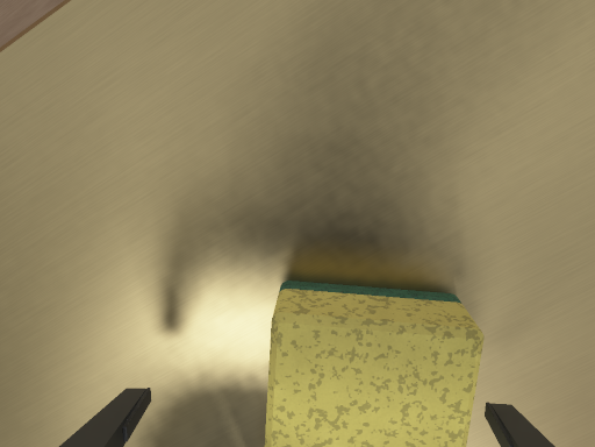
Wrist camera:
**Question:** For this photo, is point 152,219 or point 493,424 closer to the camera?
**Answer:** point 493,424

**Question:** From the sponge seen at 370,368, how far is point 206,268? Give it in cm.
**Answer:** 5.9

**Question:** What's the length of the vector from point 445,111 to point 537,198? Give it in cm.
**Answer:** 3.8

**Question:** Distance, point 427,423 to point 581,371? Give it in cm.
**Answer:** 6.0

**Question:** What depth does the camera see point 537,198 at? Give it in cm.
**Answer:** 14.2

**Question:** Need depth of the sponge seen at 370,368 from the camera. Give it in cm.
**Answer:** 12.7

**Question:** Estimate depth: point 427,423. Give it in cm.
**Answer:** 13.0

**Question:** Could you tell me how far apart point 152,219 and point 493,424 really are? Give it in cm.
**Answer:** 11.4

